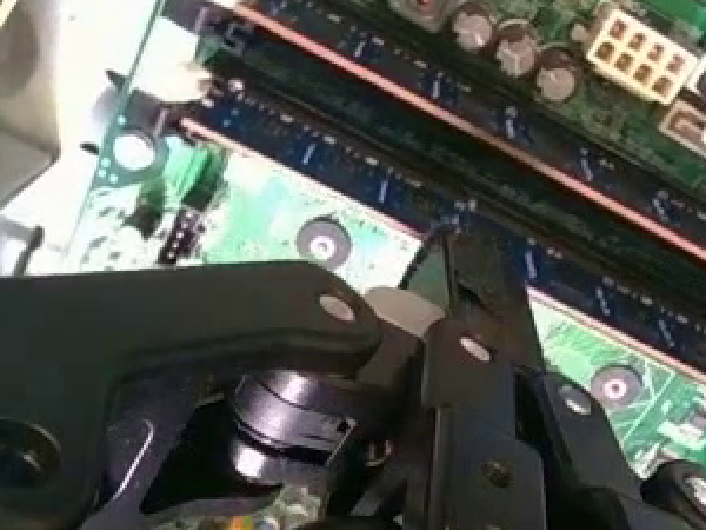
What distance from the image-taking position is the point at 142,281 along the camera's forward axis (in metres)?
0.098

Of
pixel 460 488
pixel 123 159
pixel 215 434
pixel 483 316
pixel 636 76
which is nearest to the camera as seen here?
pixel 460 488

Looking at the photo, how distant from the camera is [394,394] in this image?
0.111 m

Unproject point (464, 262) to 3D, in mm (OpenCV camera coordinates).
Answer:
(18, 0, 146)

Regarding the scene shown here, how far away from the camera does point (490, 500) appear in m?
0.085

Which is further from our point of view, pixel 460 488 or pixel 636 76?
pixel 636 76

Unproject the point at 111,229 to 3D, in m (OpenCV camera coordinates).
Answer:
(-0.052, -0.007, 0.208)

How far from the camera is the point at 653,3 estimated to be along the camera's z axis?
0.177 meters

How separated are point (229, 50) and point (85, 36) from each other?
41mm

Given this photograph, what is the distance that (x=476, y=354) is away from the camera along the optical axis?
0.398 ft

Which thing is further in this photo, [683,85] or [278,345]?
[683,85]

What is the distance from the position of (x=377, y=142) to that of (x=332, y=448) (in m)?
0.091

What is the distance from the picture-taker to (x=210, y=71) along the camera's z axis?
0.181m

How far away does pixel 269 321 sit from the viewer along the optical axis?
10.2cm

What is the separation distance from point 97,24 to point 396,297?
0.341 ft

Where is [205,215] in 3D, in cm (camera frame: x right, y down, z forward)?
(-3.1, -1.0, 20.4)

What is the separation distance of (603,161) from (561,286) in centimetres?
2.6

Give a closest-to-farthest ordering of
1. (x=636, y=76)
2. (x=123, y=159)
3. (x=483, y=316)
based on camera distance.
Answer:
(x=483, y=316)
(x=636, y=76)
(x=123, y=159)

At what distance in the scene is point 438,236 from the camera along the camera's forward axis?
0.153 meters

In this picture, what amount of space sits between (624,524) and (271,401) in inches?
1.61

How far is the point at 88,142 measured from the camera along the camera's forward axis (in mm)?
210

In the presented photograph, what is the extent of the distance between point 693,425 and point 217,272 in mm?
149

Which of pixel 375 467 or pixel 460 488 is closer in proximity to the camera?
pixel 460 488
